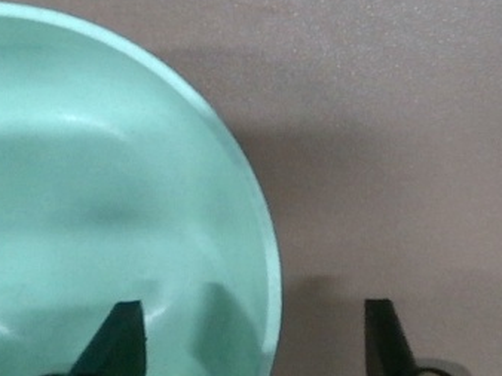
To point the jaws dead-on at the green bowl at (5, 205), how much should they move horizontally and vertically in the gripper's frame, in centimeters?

Go 7.6 cm to the left and 3.1 cm up.

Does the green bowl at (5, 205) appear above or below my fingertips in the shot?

In the shot, the green bowl at (5, 205) is above the fingertips.

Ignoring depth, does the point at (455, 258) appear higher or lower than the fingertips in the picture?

In the picture, the point at (455, 258) appears higher than the fingertips.

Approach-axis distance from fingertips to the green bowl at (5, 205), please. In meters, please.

Approx. 0.015 m.

